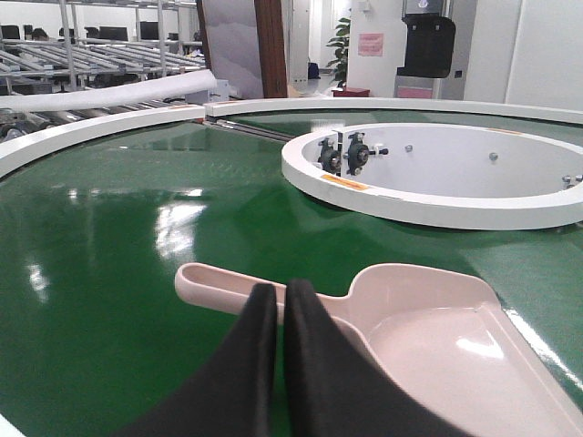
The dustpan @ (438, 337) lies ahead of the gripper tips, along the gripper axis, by 21.1 cm.
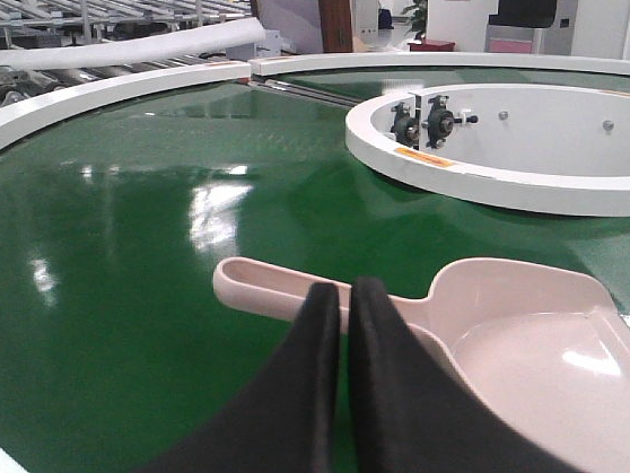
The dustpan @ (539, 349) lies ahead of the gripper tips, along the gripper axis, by 21.1 cm.
